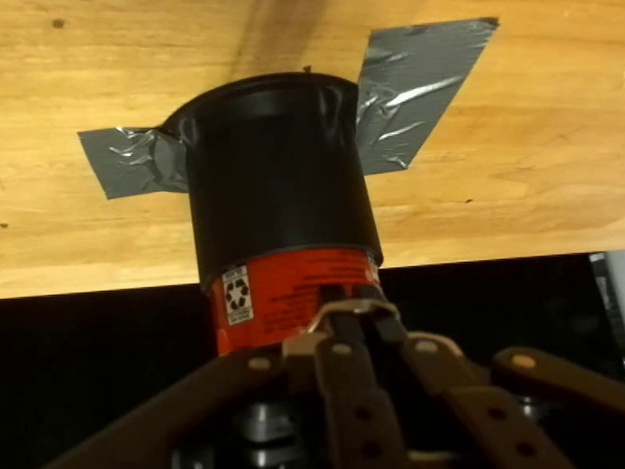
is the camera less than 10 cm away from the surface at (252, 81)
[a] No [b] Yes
[a]
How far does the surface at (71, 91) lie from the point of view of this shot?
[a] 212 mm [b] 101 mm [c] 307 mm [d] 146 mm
[a]
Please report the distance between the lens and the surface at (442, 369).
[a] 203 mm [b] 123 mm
[b]
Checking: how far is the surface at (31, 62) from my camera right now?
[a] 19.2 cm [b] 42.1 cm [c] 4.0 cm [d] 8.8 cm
[a]
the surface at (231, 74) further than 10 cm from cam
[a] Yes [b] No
[a]
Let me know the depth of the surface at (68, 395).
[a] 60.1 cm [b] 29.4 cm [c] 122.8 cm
[a]
